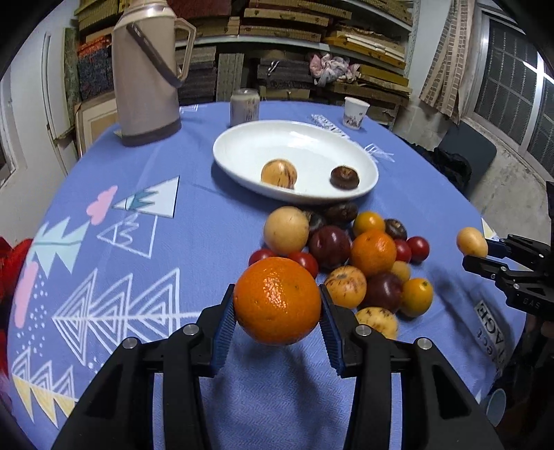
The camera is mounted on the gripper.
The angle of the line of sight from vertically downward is 44°.
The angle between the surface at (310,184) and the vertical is 88°.
